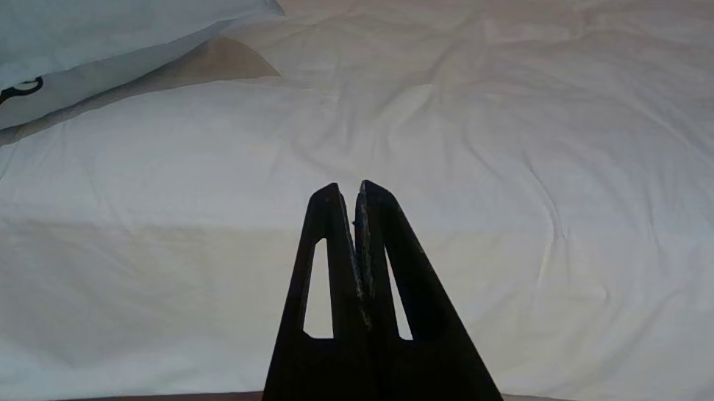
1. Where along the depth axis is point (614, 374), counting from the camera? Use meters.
0.473 meters.
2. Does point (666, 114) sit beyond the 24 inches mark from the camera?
No.
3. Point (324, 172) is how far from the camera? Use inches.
15.3 inches.
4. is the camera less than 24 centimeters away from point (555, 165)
No.
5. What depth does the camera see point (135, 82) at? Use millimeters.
447 millimeters.
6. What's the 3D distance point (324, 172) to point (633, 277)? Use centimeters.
26.8 centimeters.
